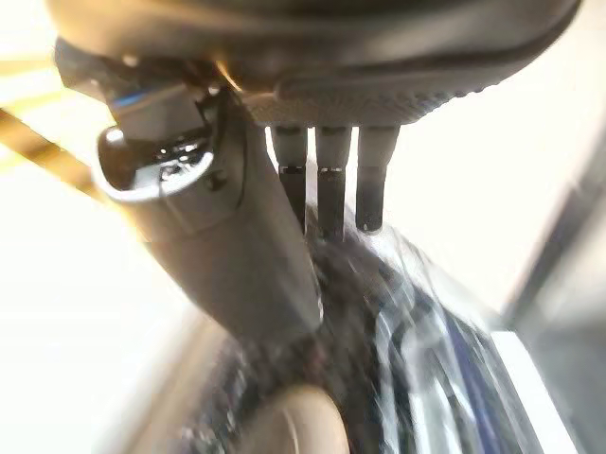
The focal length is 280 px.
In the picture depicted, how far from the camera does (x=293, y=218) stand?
73 mm

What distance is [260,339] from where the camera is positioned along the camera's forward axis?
0.08m

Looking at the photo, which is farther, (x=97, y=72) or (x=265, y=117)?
(x=265, y=117)

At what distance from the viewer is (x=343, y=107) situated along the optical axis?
0.06 meters

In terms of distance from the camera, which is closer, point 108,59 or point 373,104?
point 108,59

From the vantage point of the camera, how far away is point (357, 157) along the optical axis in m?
0.12

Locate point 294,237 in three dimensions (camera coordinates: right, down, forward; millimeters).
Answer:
(-2, 0, 72)

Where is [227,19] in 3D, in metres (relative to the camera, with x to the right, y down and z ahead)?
(-0.010, -0.028, 0.037)

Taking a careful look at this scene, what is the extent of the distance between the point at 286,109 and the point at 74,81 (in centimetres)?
3.7

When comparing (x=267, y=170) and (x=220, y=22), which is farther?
(x=267, y=170)

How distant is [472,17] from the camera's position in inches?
1.63

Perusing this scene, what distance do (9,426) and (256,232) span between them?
0.29m

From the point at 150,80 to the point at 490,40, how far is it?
0.05 metres

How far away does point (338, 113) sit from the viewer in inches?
2.67

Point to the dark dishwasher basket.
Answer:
(379, 312)

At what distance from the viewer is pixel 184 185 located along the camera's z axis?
0.145 feet

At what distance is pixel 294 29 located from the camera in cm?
4.2
